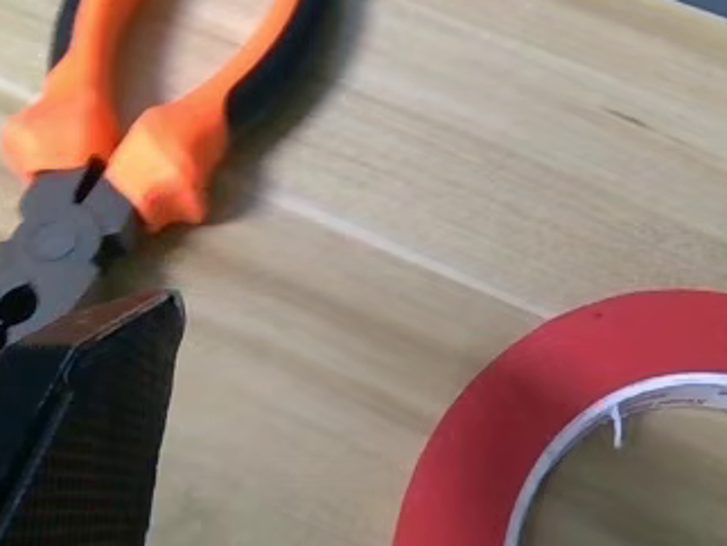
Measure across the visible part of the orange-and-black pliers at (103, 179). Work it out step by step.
Physical size ≈ 4.1 cm
Edges: (9, 122), (175, 222)
Size in the image = sqrt((175 - 9)^2 + (222 - 122)^2) = 194 px
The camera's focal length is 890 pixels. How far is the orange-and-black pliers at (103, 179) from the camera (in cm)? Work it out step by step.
Distance = focal length * physical size / size in the image = 890 * 4.1 / 194 = 18.8 cm
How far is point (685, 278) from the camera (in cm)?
17.7
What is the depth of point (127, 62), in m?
0.203
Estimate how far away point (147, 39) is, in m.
0.206
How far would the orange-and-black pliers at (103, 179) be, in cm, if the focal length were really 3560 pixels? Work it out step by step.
Distance = focal length * physical size / size in the image = 3560 * 4.1 / 194 = 75.2 cm
